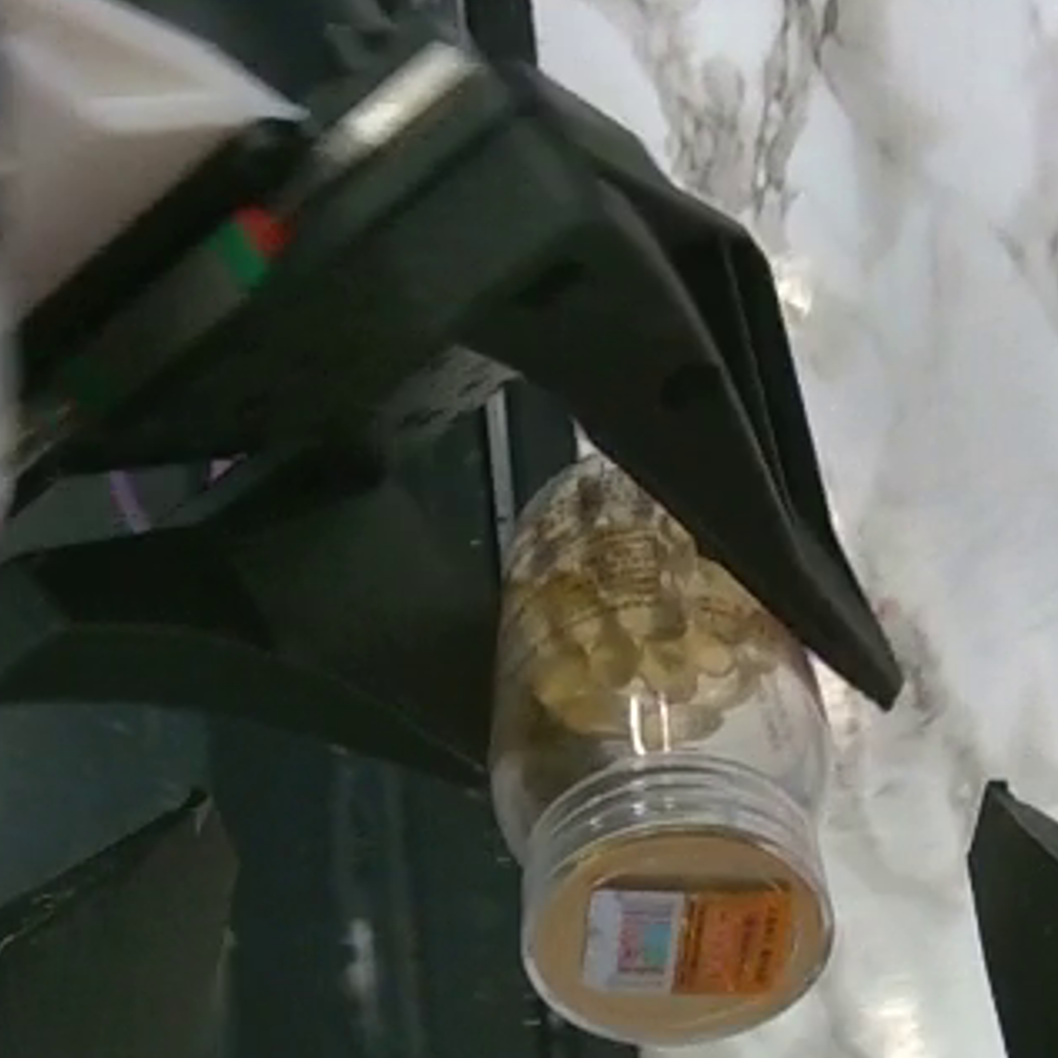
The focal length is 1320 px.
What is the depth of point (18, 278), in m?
0.125
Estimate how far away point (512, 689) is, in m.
0.196
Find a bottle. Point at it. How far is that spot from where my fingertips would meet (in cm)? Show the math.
Where the fingertips would meet: at (599, 831), depth ≈ 14.9 cm
Bottle: at (652, 725), depth ≈ 17.2 cm
Ahead = object depth - fingertip depth = 17.2 - 14.9 = 2.3 cm
Right of the fingertips ≈ 0.6 cm
Down from the fingertips ≈ -1.1 cm
Distance = √(ahead² + right² + down²) = √(2.3² + 0.6² + (-1.1)²) = 2.6 cm
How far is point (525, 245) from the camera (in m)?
0.124
